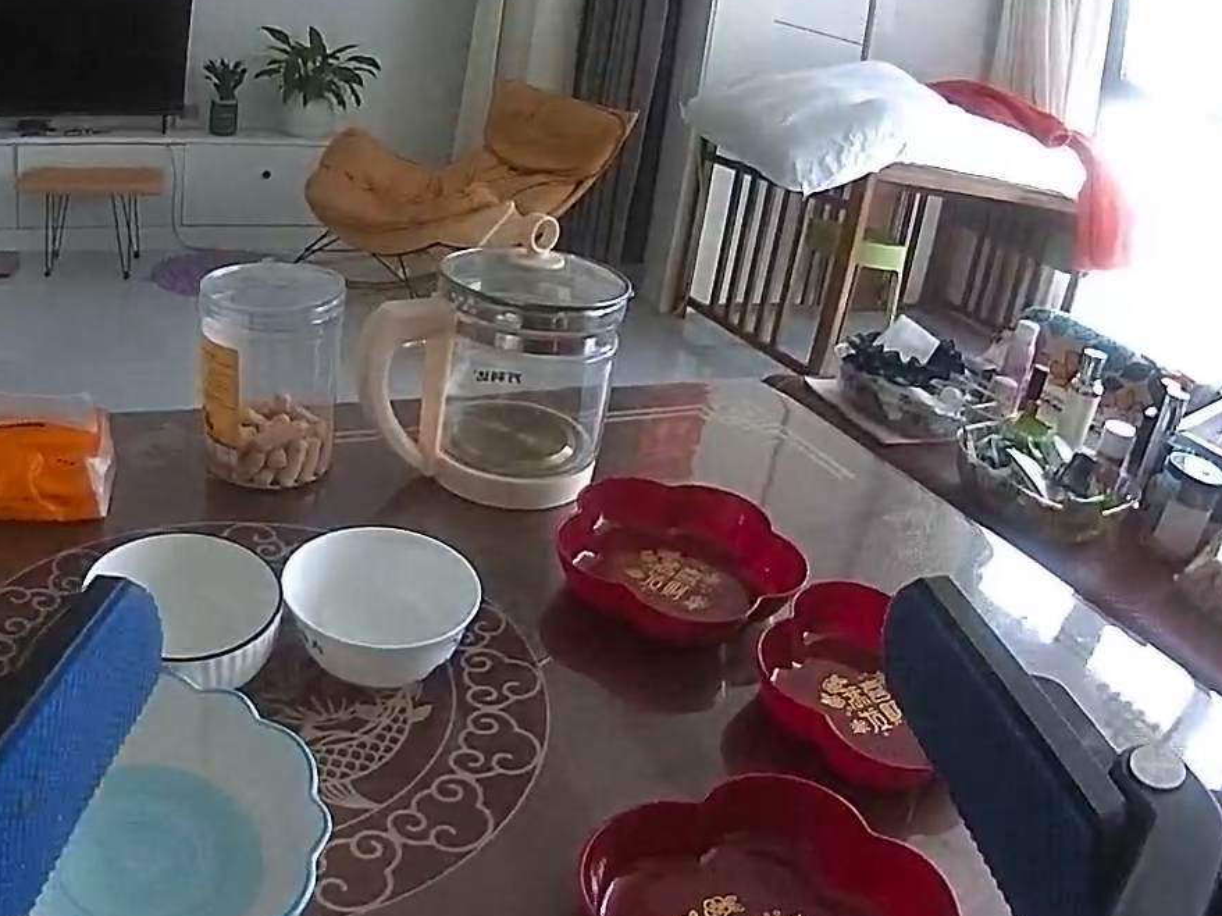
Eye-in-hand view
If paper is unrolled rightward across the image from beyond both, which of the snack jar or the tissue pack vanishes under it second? The snack jar.
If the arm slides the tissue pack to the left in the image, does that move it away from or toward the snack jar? Away from.
